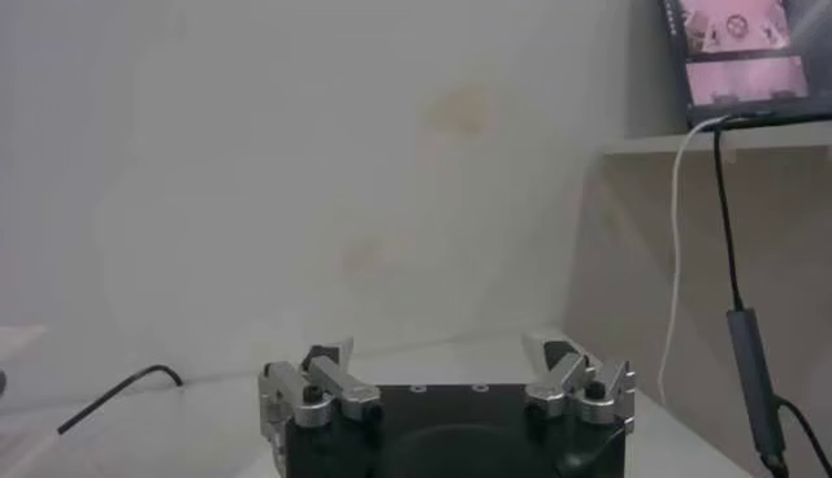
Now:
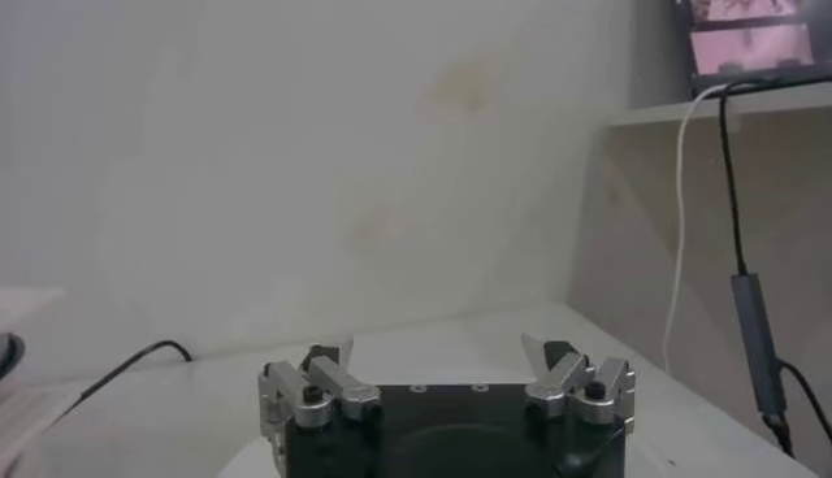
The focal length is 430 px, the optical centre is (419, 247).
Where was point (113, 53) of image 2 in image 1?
[114, 79]
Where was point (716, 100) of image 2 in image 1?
[711, 134]
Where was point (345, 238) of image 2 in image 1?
[340, 263]
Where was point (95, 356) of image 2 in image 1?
[85, 379]
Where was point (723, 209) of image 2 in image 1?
[720, 237]
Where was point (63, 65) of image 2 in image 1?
[64, 90]
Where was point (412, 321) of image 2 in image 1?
[407, 347]
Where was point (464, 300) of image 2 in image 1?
[460, 326]
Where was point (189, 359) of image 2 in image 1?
[180, 383]
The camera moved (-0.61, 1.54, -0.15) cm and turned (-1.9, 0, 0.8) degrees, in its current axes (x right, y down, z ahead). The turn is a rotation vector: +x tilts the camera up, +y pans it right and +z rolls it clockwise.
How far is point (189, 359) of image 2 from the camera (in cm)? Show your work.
Match in image 1: (180, 383)
Lens distortion: small
Without the rotation = (180, 383) rotated by (1.9, 0, -0.8) degrees = (184, 371)
Parallax in y = 371 - 359 = 12 px
Pixels from centre = 371 - 247 = 124 px
Depth = (focal length * move down - pixels from centre * move ahead) / parallax = (430 * 1.54 - 124 * (-0.15)) / 12 = (662.2 - (-18.6)) / 12 = 680.8 / 12 = 56.7 cm
